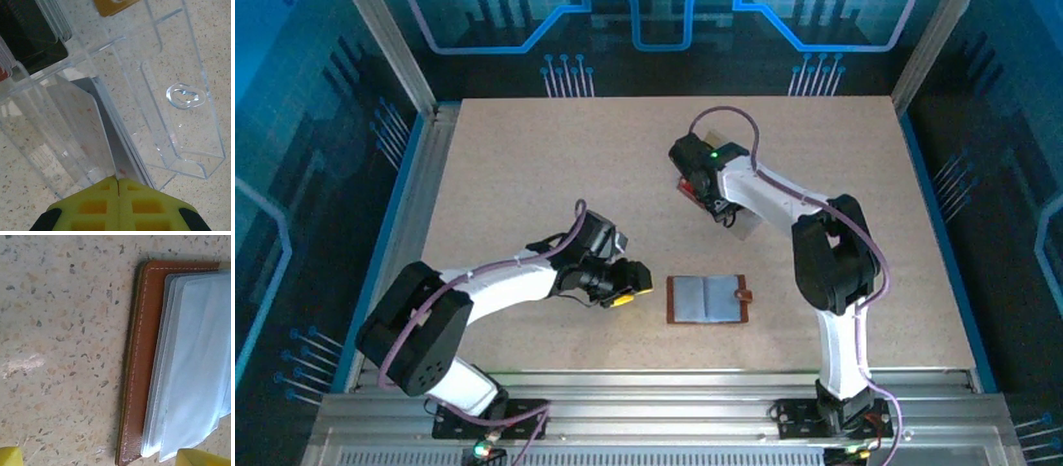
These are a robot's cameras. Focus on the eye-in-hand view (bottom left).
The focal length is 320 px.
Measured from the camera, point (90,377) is 14.0 centimeters away.
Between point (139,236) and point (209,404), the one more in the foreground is point (139,236).
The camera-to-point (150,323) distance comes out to 14.6 centimeters.
